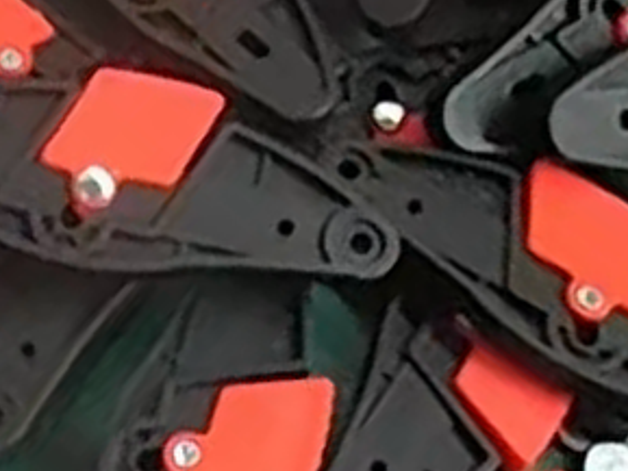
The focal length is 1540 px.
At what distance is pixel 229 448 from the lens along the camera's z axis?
352mm

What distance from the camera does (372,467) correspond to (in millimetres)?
365

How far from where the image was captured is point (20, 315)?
35.0 centimetres

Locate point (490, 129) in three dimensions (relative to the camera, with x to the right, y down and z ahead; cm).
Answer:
(4.3, -2.6, 38.8)

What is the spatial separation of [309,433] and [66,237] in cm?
7.1

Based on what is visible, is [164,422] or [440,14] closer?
[164,422]

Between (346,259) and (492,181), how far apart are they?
0.05 m

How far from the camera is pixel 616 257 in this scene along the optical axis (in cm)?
37.9

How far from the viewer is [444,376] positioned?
0.38 meters

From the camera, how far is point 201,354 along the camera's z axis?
36.0cm

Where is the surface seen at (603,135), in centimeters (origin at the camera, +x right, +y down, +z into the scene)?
(6.9, -2.4, 38.2)

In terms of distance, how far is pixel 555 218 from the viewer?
0.38 metres

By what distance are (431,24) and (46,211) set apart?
119 millimetres

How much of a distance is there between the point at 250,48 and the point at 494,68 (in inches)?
2.48

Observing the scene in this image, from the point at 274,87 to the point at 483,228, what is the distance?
0.06 metres

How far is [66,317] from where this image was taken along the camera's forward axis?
13.82 inches

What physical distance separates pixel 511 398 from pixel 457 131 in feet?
0.21

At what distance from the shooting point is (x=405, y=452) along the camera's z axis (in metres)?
0.37

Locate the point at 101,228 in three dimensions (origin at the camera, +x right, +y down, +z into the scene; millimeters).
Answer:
(-48, -1, 349)
